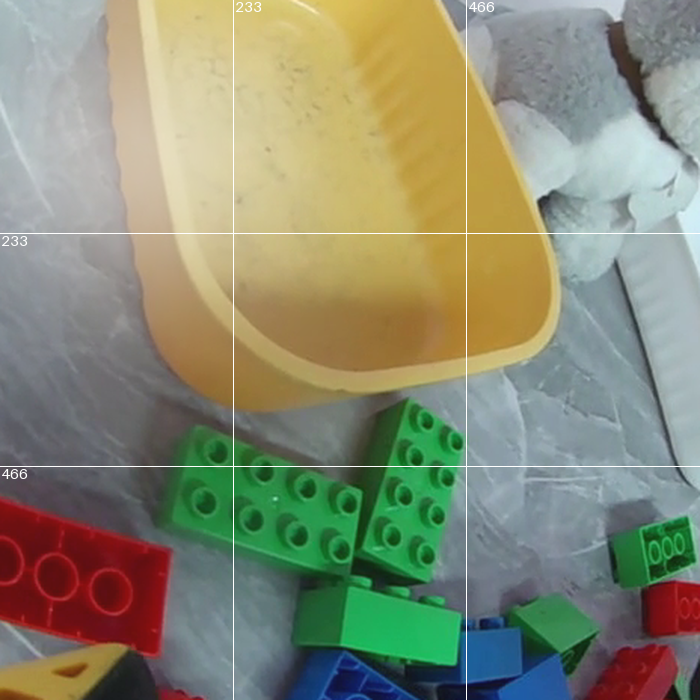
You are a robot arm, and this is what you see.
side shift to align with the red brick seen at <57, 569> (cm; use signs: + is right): -10.1
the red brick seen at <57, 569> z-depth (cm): 14.1
